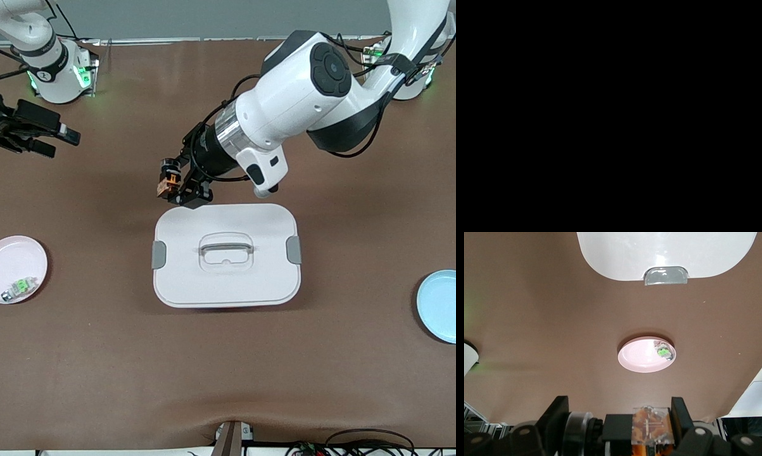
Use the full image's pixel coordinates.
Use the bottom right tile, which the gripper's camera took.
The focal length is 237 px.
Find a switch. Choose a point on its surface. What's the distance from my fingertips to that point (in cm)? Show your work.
Where the fingertips would meet: at (619, 414), depth: about 16.4 cm
Switch: at (650, 428), depth: about 12.9 cm
Ahead = object depth - fingertip depth = 12.9 - 16.4 = -3.5 cm
Right of the fingertips: about 1.9 cm
Down from the fingertips: about -0.6 cm
Total distance = sqrt(ahead^2 + right^2 + down^2) = sqrt((-3.5)^2 + 1.9^2 + (-0.6)^2) = 4.0 cm
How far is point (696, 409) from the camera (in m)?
1.14
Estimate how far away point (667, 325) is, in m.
0.67
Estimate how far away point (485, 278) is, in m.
0.53
